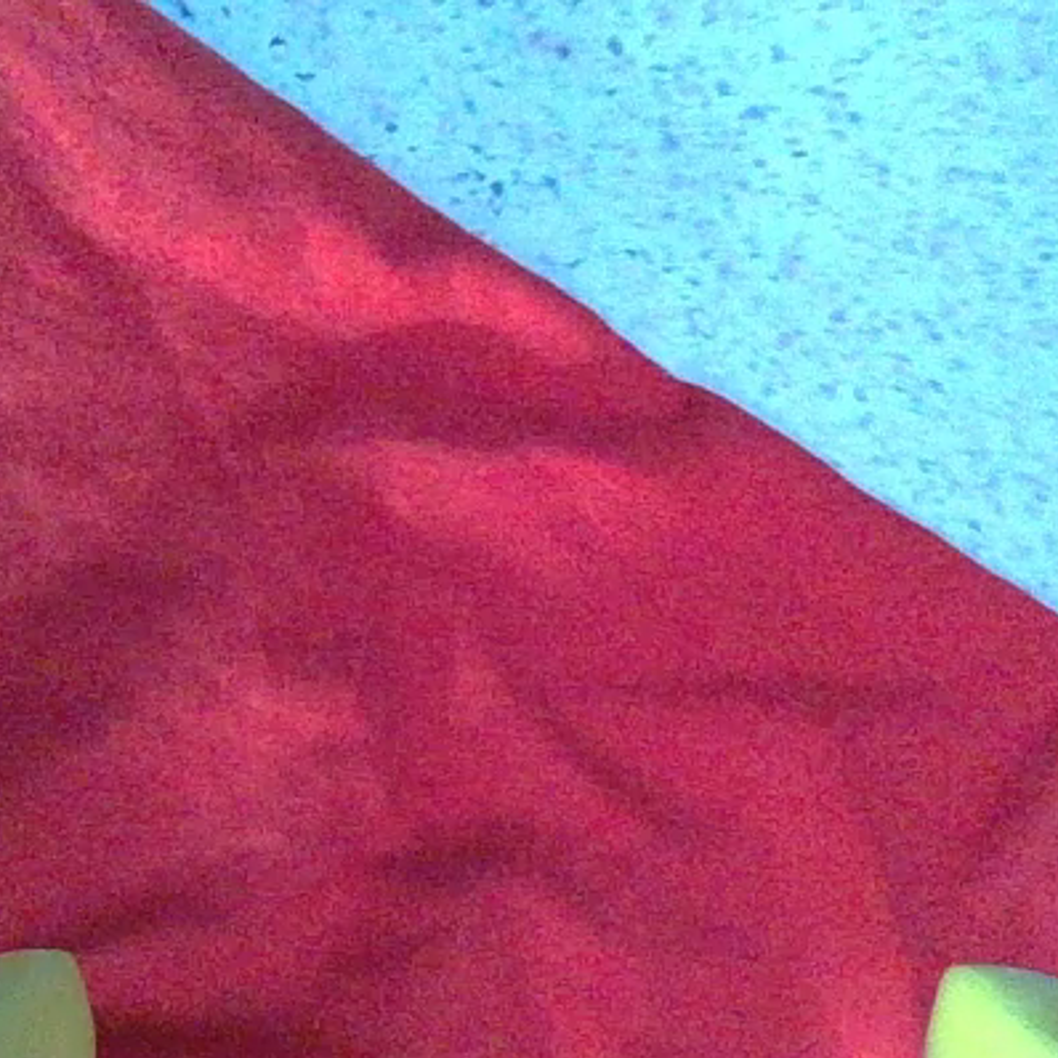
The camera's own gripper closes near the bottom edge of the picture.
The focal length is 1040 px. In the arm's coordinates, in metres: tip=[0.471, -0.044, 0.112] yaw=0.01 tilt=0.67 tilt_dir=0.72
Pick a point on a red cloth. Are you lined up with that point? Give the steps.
Red cloth: at (187, 578)
Where the gripper would land if lowered straight down: (212, 809)
Offset right in the picture ≈ -0.005 m
Offset up in the picture ≈ 0.040 m
Picture right, in the arm's axes = (cos(yaw), sin(yaw)) = (cos(0.01), sin(0.01)) = (1.000, 0.010)
Picture up, in the arm's axes = (-sin(yaw), cos(yaw)) = (-0.010, 1.000)
Move = offset right × picture right + offset up × picture up = -0.005 × (1.000, 0.010) + 0.040 × (-0.010, 1.000) = (-0.005, 0.040) m
Goal = tip + move = (0.471, -0.044) + (-0.005, 0.040) = (0.466, -0.004) m
Length of the move = √((-0.005)² + 0.040²) = 0.040 m
Lined up (within 0.02 m)? 0.040 ≥ 0.02, so no
